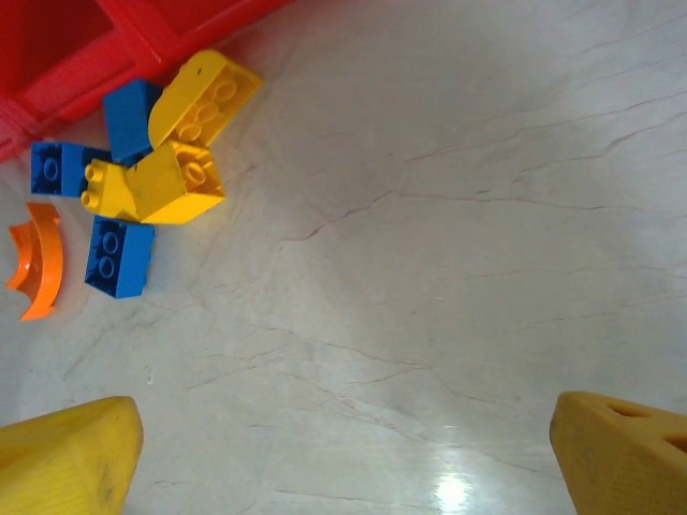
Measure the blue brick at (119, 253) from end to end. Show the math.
True size ≈ 4.7 cm
Edge pixels: (112, 295), (125, 222)
Apparent size = √((125 − 112)² + (295 − 222)²) = 74 px
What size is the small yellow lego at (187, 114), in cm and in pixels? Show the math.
True size ≈ 6.0 cm
Edge pixels: (160, 145), (233, 62)
Apparent size = √((233 − 160)² + (145 − 62)²) = 111 px
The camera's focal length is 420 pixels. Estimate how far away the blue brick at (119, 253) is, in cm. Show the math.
Depth = focal length × true size ÷ apparent size = 420 × 4.7 ÷ 74 = 26.7 cm
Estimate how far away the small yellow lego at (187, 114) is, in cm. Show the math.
Depth = focal length × true size ÷ apparent size = 420 × 6.0 ÷ 111 = 22.7 cm
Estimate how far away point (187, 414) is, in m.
0.27
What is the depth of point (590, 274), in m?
0.17
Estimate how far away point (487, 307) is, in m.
0.19
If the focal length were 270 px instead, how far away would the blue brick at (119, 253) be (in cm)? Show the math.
Depth = focal length × true size ÷ apparent size = 270 × 4.7 ÷ 74 = 17.1 cm
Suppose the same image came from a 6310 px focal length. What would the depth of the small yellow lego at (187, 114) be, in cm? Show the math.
Depth = focal length × true size ÷ apparent size = 6310 × 6.0 ÷ 111 = 341.1 cm
